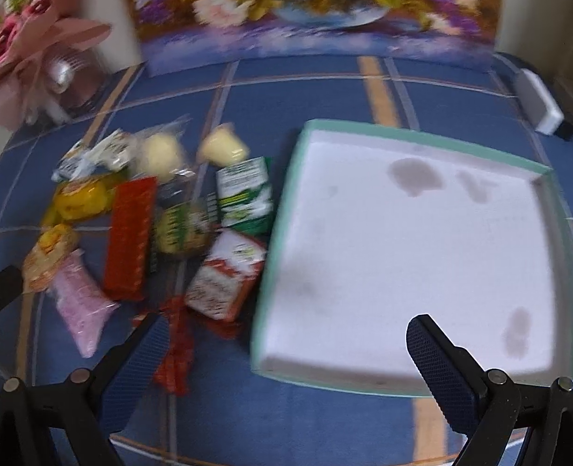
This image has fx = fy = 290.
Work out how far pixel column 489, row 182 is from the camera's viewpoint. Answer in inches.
Maybe 9.5 in.
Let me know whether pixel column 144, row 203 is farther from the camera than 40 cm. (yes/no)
No.
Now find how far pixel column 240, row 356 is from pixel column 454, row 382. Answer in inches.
Roughly 6.6 in in a straight line.
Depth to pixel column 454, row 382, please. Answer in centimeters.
It's roughly 6.5 cm from the lens.
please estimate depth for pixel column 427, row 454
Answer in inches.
Maybe 5.8 in.
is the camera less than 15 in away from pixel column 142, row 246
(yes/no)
Yes.
